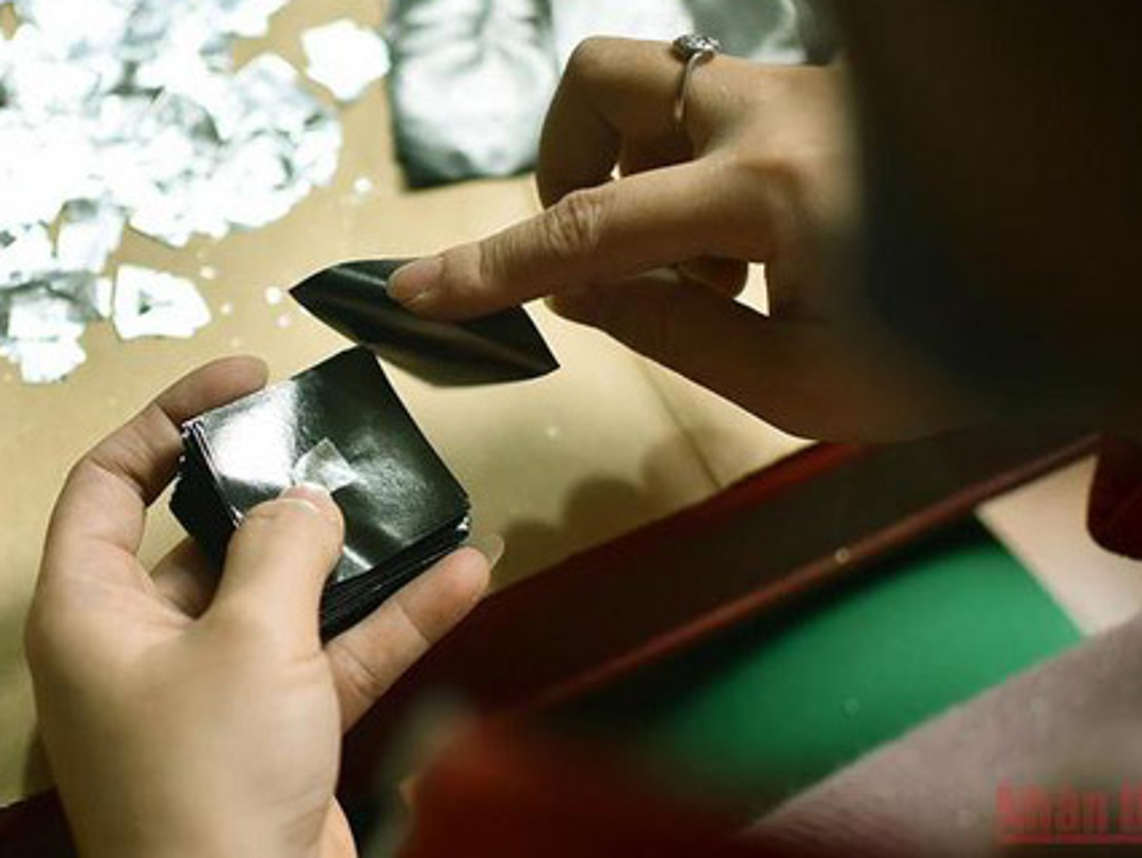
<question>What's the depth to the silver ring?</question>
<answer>It's about 387 mm away.</answer>
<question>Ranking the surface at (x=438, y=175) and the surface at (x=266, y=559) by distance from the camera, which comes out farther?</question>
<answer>That's the surface at (x=438, y=175).</answer>
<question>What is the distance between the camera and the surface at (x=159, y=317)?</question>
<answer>I'd estimate 418 mm.</answer>
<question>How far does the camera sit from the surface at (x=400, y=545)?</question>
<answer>Depth: 355 mm.</answer>
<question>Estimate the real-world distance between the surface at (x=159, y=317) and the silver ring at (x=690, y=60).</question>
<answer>That's roughly 112 mm.</answer>
